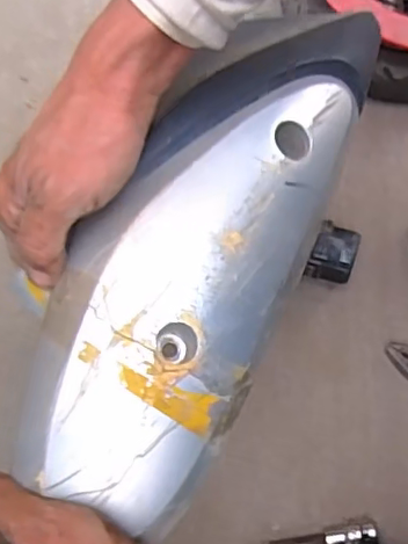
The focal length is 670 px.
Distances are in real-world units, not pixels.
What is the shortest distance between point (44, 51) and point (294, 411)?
439 mm

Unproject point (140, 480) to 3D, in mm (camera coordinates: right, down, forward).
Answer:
(-32, 105, 333)

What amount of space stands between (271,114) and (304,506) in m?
0.313

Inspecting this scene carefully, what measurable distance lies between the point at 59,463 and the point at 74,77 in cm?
18.8

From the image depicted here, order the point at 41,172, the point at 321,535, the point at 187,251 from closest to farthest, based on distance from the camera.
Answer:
the point at 41,172 < the point at 187,251 < the point at 321,535

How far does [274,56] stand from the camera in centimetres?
41.9

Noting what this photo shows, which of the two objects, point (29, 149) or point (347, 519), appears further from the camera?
point (347, 519)

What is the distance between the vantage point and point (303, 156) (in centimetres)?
39.3

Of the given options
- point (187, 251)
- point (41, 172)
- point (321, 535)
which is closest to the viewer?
point (41, 172)

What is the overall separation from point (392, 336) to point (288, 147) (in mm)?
252

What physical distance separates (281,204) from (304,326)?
22.2cm

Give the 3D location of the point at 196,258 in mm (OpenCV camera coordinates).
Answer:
(-4, -7, 353)

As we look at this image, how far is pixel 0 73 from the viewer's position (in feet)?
2.274

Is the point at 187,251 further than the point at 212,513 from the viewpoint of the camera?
No

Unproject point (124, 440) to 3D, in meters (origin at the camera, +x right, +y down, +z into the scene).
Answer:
(-0.039, 0.083, 0.329)

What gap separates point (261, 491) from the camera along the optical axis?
0.532m

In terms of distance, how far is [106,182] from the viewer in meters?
0.329

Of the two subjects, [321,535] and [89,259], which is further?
[321,535]

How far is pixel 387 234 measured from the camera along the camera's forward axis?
60.2 cm

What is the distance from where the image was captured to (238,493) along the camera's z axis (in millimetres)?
531

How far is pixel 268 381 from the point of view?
559 millimetres

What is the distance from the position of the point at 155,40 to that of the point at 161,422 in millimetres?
185

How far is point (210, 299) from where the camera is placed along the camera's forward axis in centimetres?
35.1
